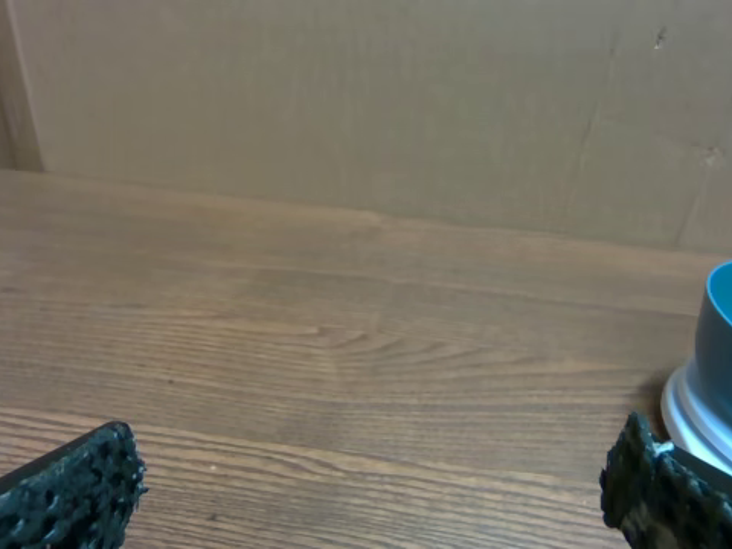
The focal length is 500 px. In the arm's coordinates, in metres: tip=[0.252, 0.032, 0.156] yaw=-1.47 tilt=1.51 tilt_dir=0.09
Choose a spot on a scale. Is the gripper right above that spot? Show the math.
Scale: at (705, 435)
Going straight down, the gripper lands: below the picture
Offset right in the picture ~ 0.211 m
Offset up in the picture ~ 0.144 m
Picture right, in the arm's axes = (cos(yaw), sin(yaw)) = (cos(-1.47), sin(-1.47)) = (0.101, -0.995)
Picture up, in the arm's axes = (-sin(yaw), cos(yaw)) = (0.995, 0.101)
Move = offset right * picture right + offset up * picture up = 0.211 * (0.101, -0.995) + 0.144 * (0.995, 0.101) = (0.165, -0.195) m
Target = tip + move = (0.252, 0.032) + (0.165, -0.195) = (0.417, -0.163) m
Length of the move = sqrt(0.165**2 + (-0.195)**2) = 0.255 m
Lined up (within 0.02 m)? 0.255 >= 0.02, so no
